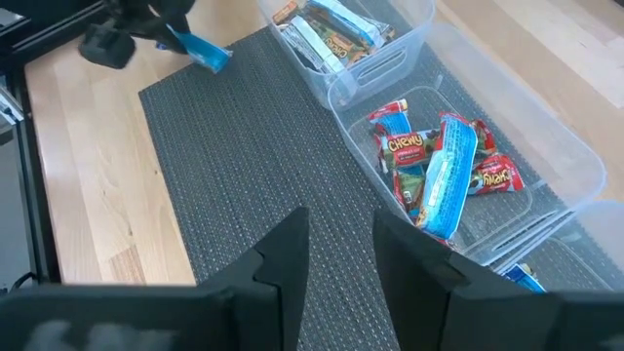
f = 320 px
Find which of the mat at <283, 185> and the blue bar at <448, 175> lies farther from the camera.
the mat

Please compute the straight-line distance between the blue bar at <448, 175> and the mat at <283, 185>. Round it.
17 cm

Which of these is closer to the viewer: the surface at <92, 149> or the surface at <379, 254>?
the surface at <379, 254>

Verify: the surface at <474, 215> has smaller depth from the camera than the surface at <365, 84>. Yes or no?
yes

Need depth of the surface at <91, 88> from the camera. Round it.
45 cm

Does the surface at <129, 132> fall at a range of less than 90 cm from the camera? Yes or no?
yes

